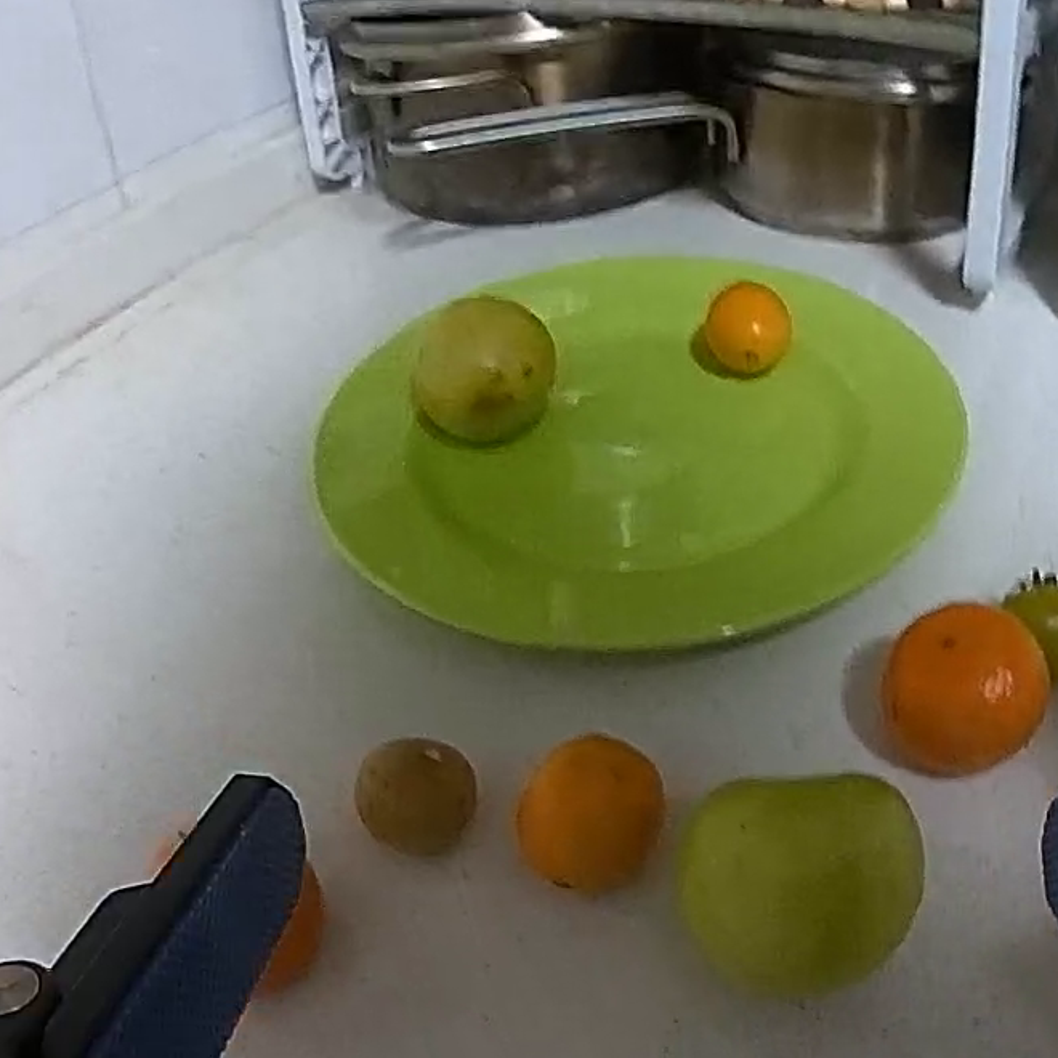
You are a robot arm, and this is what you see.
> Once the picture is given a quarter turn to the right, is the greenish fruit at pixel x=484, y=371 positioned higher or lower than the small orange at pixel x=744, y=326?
higher
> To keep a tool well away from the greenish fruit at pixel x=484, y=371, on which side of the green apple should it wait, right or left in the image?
right
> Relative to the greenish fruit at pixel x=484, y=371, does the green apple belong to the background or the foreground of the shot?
the foreground
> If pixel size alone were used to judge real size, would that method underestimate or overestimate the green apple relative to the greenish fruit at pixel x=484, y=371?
overestimate
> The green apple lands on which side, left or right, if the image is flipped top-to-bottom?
right
